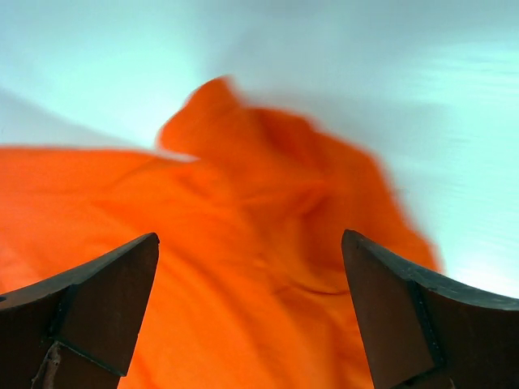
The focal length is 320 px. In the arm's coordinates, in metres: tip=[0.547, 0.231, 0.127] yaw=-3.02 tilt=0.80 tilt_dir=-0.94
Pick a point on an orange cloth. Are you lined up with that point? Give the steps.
Orange cloth: at (251, 309)
Going straight down, the gripper lands at: (308, 202)
Offset right in the image ≈ -0.052 m
Offset up in the image ≈ -0.100 m
Image right, in the arm's axes = (cos(yaw), sin(yaw)) = (cos(-3.02), sin(-3.02)) = (-0.993, -0.121)
Image up, in the arm's axes = (-sin(yaw), cos(yaw)) = (0.121, -0.993)
Move = offset right * image right + offset up * image up = -0.052 * (-0.993, -0.121) + (-0.100) * (0.121, -0.993) = (0.040, 0.106) m
New position = tip + move = (0.547, 0.231) + (0.040, 0.106) = (0.587, 0.337) m
Distance to move = sqrt(0.040^2 + 0.106^2) = 0.113 m
Lined up (within 0.02 m)? 0.113 >= 0.02, so no
